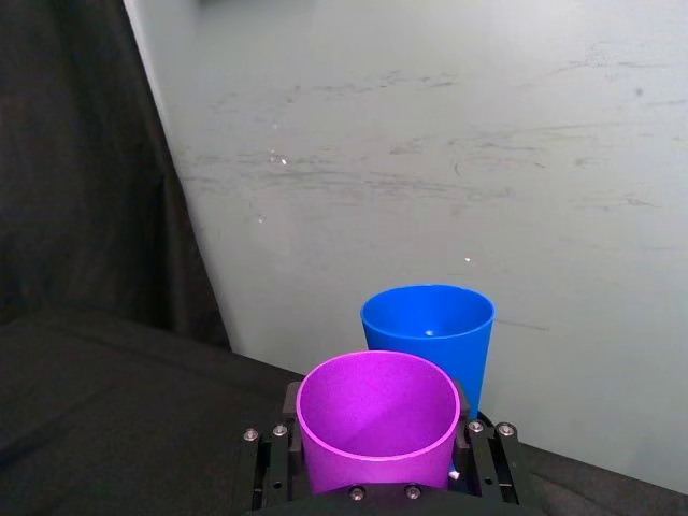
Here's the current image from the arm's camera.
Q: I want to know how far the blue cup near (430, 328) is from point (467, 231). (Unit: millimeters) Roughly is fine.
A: 383 mm
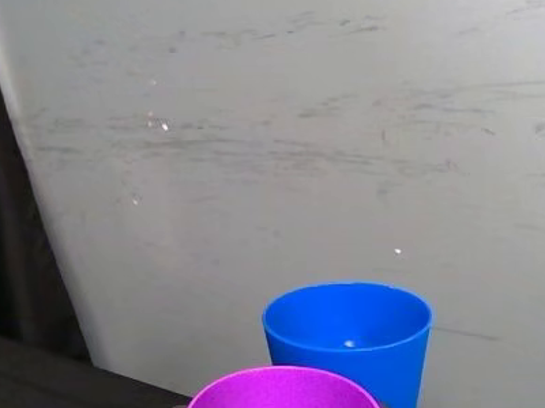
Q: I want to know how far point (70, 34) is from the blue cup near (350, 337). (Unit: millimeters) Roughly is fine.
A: 699 mm
